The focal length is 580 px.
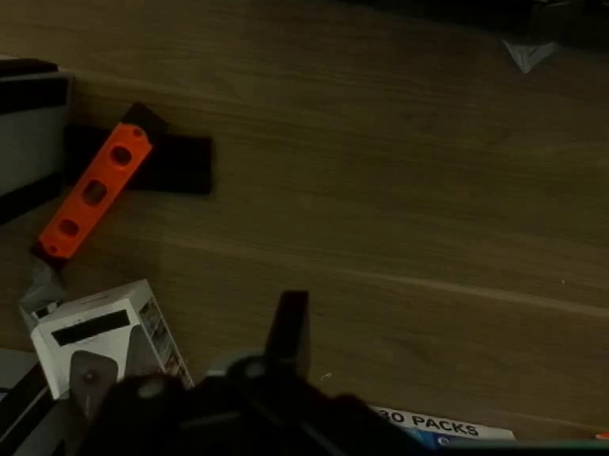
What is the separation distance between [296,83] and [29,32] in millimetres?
284

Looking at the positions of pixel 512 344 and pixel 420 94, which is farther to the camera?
pixel 512 344

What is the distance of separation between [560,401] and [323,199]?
40.3cm

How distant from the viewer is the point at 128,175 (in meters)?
0.649

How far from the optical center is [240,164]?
0.666m

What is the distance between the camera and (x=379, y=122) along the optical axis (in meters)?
0.635

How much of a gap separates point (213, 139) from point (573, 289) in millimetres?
455

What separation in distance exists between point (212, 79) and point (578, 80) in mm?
392

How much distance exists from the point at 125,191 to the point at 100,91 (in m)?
0.112

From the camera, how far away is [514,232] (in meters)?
0.657

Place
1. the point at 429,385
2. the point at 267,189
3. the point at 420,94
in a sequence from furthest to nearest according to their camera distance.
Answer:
the point at 429,385 > the point at 267,189 > the point at 420,94

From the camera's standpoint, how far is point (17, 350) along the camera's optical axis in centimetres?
75.7

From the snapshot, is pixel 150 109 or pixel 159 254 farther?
pixel 159 254

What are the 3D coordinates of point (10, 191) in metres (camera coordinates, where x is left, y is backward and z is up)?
(0.272, -0.572, 0.034)

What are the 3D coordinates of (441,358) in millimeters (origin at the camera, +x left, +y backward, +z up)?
(-172, -716, -163)

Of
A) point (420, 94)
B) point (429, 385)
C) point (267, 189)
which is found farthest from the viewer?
point (429, 385)

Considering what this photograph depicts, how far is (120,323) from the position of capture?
2.200ft

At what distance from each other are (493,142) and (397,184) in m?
0.116

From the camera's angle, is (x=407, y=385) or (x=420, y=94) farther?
(x=407, y=385)

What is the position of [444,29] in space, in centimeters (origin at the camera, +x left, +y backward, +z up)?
(-14.6, -59.8, 20.7)

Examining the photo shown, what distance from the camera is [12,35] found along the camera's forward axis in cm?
64.6

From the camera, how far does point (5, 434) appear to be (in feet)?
2.018

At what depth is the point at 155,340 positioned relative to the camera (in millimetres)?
689
